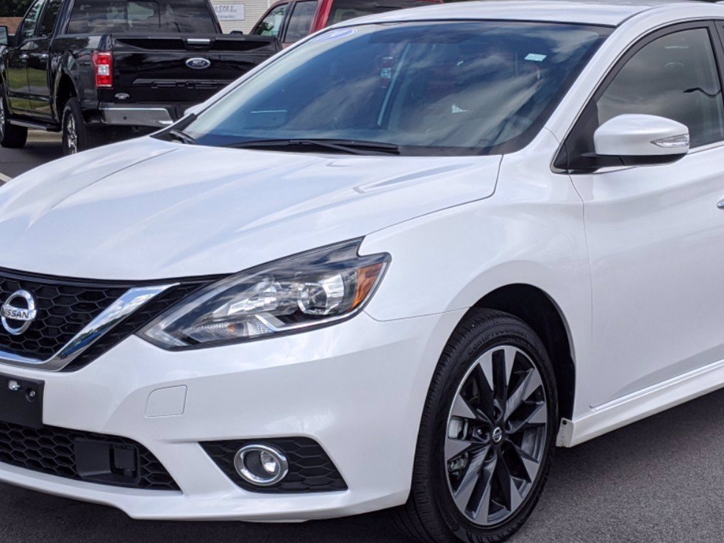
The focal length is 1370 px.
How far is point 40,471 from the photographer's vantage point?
150 inches

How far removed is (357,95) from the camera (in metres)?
5.02

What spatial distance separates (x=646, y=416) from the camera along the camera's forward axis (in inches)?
185

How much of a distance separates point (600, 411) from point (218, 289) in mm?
1529

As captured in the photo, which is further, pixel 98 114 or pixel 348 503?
pixel 98 114

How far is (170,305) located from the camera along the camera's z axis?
142 inches

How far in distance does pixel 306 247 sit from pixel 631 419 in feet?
5.07

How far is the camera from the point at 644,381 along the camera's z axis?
4.66 m

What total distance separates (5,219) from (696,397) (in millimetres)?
2641

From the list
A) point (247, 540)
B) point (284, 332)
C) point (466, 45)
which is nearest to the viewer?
point (284, 332)

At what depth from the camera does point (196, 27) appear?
15.9 meters

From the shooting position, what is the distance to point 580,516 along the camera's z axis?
14.5 feet

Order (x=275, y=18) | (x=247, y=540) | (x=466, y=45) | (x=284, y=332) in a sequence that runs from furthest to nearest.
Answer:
(x=275, y=18)
(x=466, y=45)
(x=247, y=540)
(x=284, y=332)

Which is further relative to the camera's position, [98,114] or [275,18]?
[275,18]

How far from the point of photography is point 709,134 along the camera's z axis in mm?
5055

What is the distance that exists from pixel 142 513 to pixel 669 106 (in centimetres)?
248

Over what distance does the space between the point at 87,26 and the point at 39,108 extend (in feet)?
3.53

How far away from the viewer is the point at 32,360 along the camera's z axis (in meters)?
3.73

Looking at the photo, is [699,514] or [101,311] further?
[699,514]

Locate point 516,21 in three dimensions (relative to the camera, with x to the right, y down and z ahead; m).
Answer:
(0.57, -0.93, 5.07)

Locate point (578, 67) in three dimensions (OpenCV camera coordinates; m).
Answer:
(0.74, -0.70, 4.64)

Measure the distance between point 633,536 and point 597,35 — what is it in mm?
1760

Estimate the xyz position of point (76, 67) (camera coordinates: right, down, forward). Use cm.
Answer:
(-275, -197, 1341)
